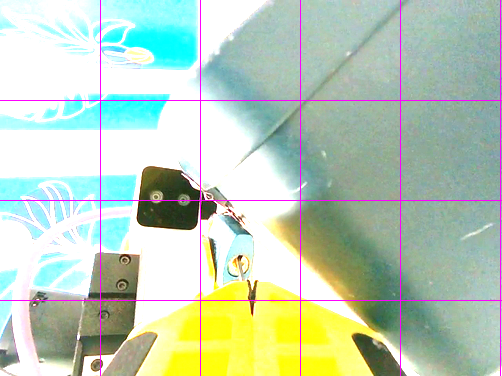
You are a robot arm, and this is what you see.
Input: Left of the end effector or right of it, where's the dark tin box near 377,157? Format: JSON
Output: {"answer": "right"}
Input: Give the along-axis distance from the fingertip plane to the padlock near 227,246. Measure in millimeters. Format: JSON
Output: {"answer_mm": 23}
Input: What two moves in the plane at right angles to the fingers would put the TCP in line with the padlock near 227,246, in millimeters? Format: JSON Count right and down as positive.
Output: {"right_mm": -10, "down_mm": -2}
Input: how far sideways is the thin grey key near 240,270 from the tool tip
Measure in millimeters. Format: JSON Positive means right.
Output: {"right_mm": -5}
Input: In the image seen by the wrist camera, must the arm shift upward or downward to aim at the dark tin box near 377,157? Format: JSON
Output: {"answer": "up"}
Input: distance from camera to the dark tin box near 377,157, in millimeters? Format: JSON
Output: {"answer_mm": 56}
